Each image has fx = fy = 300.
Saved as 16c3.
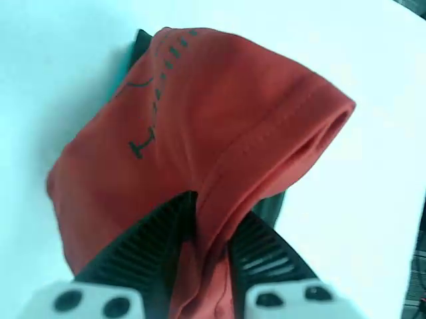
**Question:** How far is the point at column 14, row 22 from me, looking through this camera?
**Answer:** Approximately 9.5 inches

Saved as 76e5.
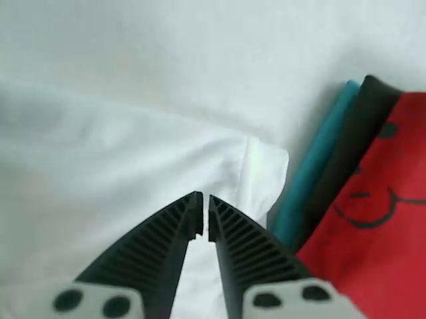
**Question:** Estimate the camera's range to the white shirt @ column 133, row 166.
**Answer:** Approximately 7.1 inches

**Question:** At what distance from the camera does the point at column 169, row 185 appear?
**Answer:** Approximately 7.3 inches

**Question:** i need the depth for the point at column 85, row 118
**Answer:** Approximately 6.8 inches

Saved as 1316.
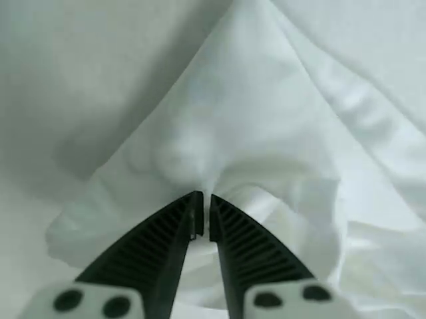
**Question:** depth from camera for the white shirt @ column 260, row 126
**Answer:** Approximately 5.4 inches

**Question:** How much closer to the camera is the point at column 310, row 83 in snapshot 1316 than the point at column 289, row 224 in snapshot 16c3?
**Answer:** 8.2 inches

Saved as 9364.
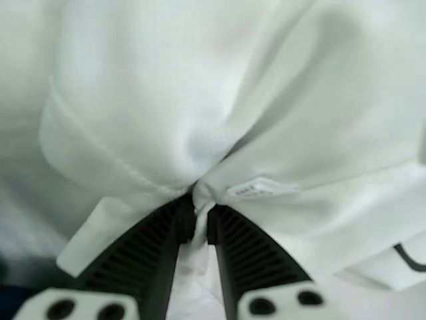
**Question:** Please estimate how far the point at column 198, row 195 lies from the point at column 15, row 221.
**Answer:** Approximately 3.2 inches

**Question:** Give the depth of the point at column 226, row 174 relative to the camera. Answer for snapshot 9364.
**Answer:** Approximately 6.1 inches

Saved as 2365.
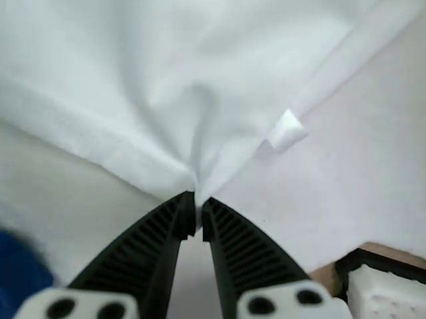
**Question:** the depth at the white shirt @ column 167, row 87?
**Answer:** Approximately 4.8 inches

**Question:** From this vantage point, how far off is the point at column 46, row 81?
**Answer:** Approximately 4.8 inches

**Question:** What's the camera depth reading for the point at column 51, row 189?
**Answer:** Approximately 5.6 inches

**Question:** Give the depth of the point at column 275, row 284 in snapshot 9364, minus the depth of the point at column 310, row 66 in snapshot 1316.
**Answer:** -0.9 inches

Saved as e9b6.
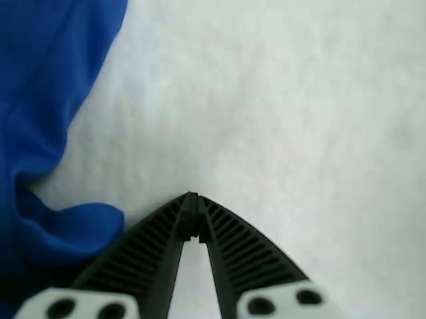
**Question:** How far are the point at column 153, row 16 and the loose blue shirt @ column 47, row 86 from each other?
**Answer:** Approximately 1.9 inches

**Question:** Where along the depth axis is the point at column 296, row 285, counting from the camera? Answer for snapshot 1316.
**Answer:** Approximately 3.1 inches

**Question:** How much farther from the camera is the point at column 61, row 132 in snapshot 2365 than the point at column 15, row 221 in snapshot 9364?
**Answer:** 0.8 inches

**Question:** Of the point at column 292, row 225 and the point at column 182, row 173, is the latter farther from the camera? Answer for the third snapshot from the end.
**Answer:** No

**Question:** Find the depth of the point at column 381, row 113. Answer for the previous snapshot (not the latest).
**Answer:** Approximately 4.9 inches

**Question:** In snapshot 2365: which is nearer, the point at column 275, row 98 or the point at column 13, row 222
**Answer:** The point at column 275, row 98

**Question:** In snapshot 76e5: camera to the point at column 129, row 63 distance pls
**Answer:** Approximately 6.5 inches

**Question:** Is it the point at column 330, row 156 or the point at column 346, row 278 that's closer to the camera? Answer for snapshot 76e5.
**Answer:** The point at column 346, row 278

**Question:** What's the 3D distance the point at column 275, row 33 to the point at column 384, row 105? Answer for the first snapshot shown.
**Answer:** Approximately 6.6 inches

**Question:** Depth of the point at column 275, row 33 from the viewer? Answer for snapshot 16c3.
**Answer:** Approximately 12.5 inches

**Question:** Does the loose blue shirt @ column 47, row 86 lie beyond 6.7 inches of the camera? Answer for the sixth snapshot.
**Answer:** No

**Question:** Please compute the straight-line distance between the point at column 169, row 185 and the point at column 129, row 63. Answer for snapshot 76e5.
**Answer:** Approximately 2.9 inches

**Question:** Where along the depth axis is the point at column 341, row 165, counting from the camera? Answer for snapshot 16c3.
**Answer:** Approximately 14.0 inches

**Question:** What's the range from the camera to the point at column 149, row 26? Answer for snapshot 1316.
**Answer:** Approximately 5.0 inches

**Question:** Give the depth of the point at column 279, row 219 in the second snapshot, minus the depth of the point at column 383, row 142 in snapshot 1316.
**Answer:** 1.5 inches

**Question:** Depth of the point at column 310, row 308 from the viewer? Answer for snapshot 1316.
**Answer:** Approximately 2.8 inches

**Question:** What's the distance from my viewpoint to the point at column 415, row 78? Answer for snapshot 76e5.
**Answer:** Approximately 6.8 inches

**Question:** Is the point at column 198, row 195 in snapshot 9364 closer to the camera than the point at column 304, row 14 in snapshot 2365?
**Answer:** No

